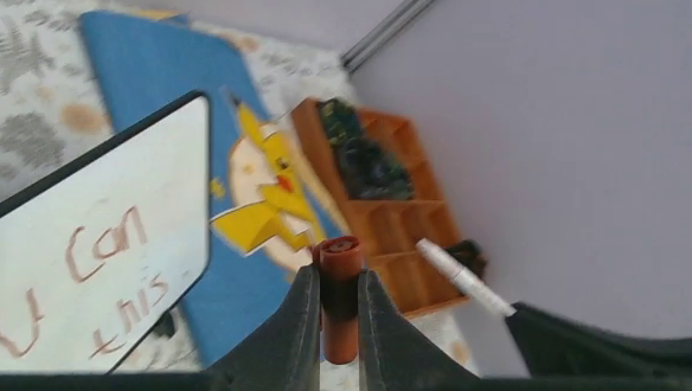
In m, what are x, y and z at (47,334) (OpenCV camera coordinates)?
(-0.195, 0.091, 0.329)

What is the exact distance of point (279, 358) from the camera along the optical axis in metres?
0.081

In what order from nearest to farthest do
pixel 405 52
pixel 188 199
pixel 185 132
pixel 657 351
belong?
pixel 657 351 < pixel 185 132 < pixel 188 199 < pixel 405 52

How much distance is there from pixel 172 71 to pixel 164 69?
12 mm

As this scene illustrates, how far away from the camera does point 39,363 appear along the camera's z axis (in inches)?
13.00

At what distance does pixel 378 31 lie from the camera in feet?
3.138

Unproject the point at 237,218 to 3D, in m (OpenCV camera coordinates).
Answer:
(-0.130, 0.028, 0.613)

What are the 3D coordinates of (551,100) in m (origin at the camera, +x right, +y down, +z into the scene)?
(0.317, -0.147, 0.785)

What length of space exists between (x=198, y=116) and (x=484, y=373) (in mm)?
655

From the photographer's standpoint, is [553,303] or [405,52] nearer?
[553,303]

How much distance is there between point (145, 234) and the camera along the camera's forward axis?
1.280 ft

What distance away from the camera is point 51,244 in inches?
11.92

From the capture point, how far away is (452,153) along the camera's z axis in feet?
2.945

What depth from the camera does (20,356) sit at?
1.022 ft

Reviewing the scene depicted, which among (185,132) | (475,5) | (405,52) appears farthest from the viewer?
(405,52)

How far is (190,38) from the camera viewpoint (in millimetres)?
680

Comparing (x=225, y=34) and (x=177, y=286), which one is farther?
(x=225, y=34)

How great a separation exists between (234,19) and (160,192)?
0.473 metres

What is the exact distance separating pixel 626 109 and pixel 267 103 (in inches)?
20.32

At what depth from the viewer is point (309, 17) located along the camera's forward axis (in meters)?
0.852

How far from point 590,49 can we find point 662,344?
0.571 m

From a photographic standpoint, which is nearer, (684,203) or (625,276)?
(684,203)

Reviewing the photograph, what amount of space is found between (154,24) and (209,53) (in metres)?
0.078
